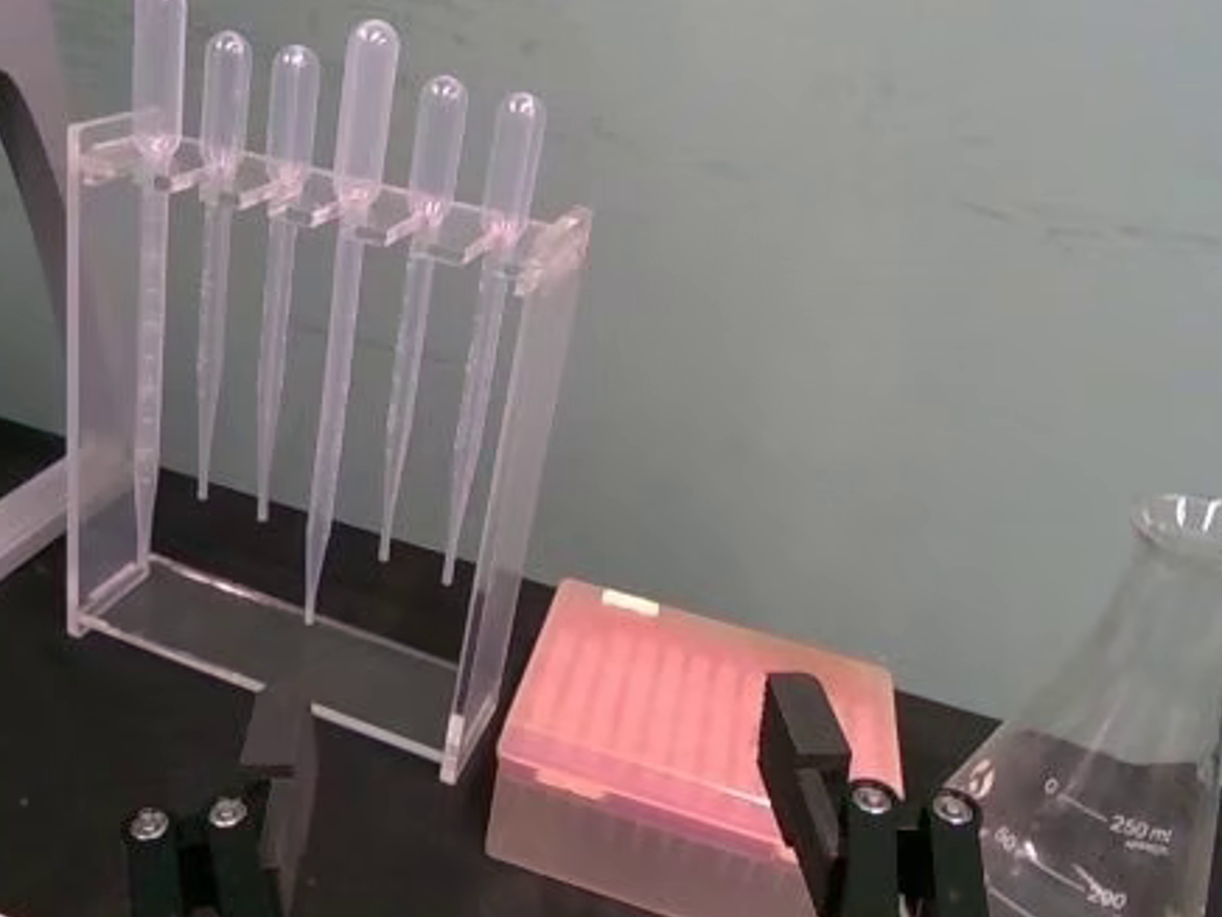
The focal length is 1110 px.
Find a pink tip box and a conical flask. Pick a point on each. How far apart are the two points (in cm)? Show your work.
Pink tip box: pixel (682, 764), depth ~ 31.3 cm
Conical flask: pixel (1130, 764), depth ~ 28.1 cm
Difference across the image ~ 10.9 cm
Depth difference = 31.3 - 28.1 = 3.2 cm
Total distance = sqrt(difference across the image**2 + depth difference**2) = sqrt(10.9**2 + 3.2**2) = 11.4 cm
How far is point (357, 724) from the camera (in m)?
0.38
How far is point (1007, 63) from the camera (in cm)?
59.6
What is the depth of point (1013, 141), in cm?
60.7
